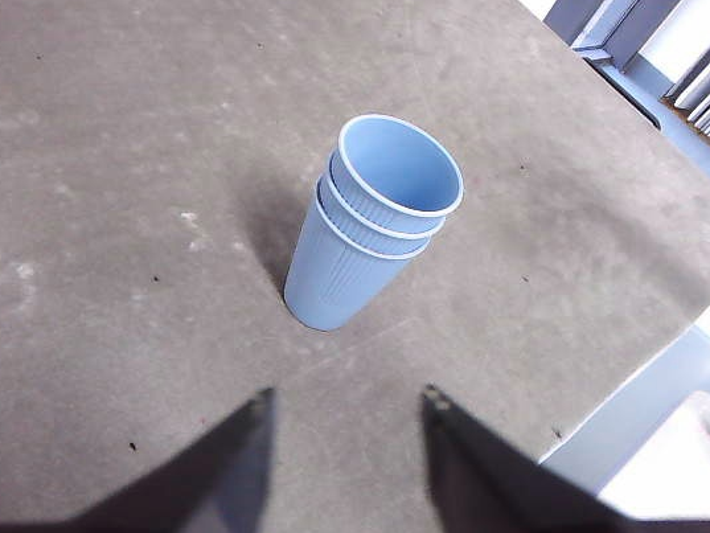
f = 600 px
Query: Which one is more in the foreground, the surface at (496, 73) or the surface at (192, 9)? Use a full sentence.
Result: Looking at the surface at (496, 73) and the surface at (192, 9), the camera sits closer to the surface at (192, 9).
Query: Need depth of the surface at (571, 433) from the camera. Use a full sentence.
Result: Seen from the camera, the surface at (571, 433) lies at a depth of 48.4 cm.
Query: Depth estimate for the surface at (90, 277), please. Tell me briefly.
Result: The surface at (90, 277) is at a depth of 39.7 cm.
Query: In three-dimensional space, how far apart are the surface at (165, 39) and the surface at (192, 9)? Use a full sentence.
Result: From the surface at (165, 39) to the surface at (192, 9) it is 7.1 cm.
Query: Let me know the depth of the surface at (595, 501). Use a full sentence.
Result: The range from the camera to the surface at (595, 501) is 8.4 cm.
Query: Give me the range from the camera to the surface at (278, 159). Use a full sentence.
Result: The camera is separated from the surface at (278, 159) by 55.0 cm.
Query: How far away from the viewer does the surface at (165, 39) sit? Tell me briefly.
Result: The surface at (165, 39) sits 59.4 cm from the camera.
